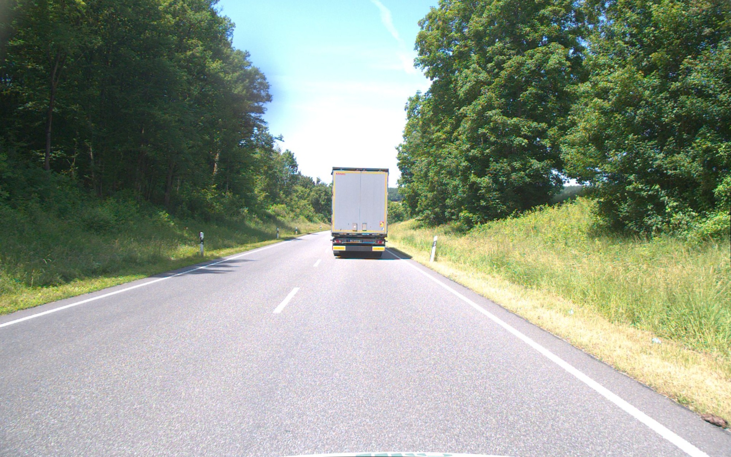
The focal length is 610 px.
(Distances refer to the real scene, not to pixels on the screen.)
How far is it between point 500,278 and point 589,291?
6.47m

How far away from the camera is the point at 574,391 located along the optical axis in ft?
19.0

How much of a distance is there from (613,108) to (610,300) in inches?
338

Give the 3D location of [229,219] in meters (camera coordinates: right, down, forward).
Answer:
(-14.91, -0.54, 64.68)

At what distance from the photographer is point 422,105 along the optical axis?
46231 millimetres

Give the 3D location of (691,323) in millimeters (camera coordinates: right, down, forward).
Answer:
(4561, 1342, 8762)

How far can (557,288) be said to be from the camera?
14.4 meters

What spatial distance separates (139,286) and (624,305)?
10842mm

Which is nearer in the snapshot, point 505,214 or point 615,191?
point 615,191

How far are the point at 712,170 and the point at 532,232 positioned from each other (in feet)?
35.8

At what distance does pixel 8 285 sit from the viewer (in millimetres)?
13720

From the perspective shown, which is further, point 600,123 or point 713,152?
point 600,123

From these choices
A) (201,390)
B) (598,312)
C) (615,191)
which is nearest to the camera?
(201,390)

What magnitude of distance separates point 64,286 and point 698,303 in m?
13.5

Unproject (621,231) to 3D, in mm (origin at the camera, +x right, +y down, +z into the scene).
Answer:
(8390, 205, 20646)

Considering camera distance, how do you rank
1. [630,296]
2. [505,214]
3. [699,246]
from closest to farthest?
[630,296], [699,246], [505,214]

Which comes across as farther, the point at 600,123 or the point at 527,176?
the point at 527,176

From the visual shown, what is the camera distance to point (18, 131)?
42740mm

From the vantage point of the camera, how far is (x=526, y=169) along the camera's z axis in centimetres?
3643

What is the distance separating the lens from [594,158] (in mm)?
20389

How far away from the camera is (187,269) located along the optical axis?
2062 centimetres

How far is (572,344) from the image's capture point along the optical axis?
26.8ft

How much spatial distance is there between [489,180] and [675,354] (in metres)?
30.1
